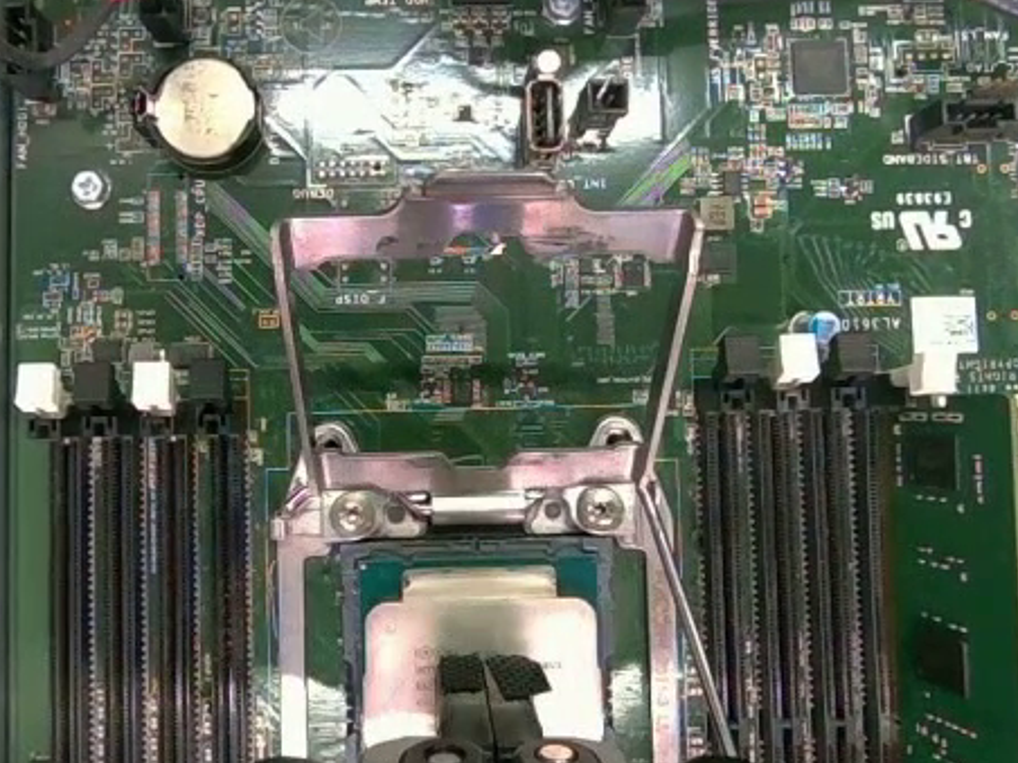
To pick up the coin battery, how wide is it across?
0.9 inches

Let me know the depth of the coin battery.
6.8 inches

